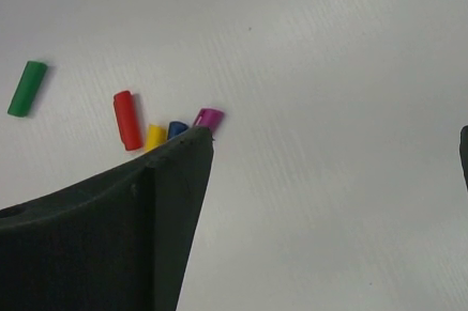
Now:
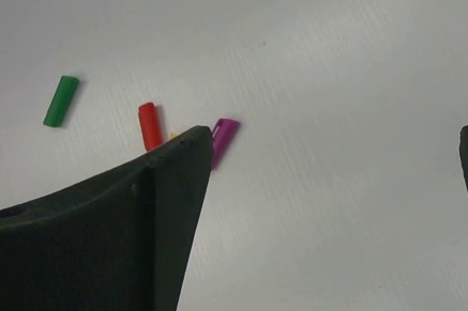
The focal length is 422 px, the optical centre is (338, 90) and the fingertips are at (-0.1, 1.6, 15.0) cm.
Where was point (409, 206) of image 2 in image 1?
[400, 200]
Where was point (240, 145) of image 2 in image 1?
[224, 136]
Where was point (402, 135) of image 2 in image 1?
[391, 125]
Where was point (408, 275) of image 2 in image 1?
[400, 271]
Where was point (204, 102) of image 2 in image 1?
[184, 90]
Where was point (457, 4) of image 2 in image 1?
out of view
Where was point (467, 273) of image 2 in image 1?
[460, 268]
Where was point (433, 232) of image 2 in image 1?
[425, 227]
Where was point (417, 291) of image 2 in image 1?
[409, 288]
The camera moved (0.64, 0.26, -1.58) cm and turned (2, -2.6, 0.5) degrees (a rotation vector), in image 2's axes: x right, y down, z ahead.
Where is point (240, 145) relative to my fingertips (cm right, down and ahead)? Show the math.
Match in image 1: (224, 136)
Lens distortion: small
Without the rotation = (224, 136) rotated by (-2, 2.6, -0.5) degrees = (244, 151)
Disparity in y = 151 − 145 = 6 px, too small to triangulate
Depth by eye ≈ 31.5 cm
Right of the camera = (x − centre x) × depth ÷ focal length = (240 − 338) × 31.5 ÷ 422 = -7.3 cm
Down from the camera = (y − centre y) × depth ÷ focal length = (145 − 90) × 31.5 ÷ 422 = 4.1 cm
From the fingertips = (right, down, depth) − fingertips = (-7.3, 4.1, 31.5) − (-0.1, 1.6, 15.0) = (-7.2, 2.5, 16.5) cm
Between the fingers? no
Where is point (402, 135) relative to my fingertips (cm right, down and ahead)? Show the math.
Match in image 1: (391, 125)
Lens distortion: small
Without the rotation = (391, 125) rotated by (-2, 2.6, -0.5) degrees = (411, 140)
Disparity in x = 411 − 402 = 9 px, too small to triangulate
Depth by eye ≈ 30.8 cm
Right of the camera = (x − centre x) × depth ÷ focal length = (402 − 338) × 30.8 ÷ 422 = 4.7 cm
Down from the camera = (y − centre y) × depth ÷ focal length = (135 − 90) × 30.8 ÷ 422 = 3.3 cm
From the fingertips = (right, down, depth) − fingertips = (4.7, 3.3, 30.8) − (-0.1, 1.6, 15.0) = (4.8, 1.7, 15.8) cm
Between the fingers? no
